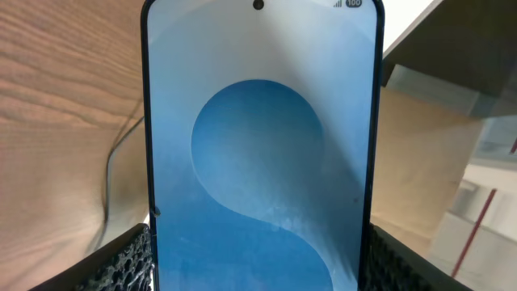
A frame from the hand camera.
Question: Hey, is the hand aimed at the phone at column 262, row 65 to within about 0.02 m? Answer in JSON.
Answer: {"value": false}

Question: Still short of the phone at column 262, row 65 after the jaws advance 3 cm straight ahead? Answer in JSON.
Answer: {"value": false}

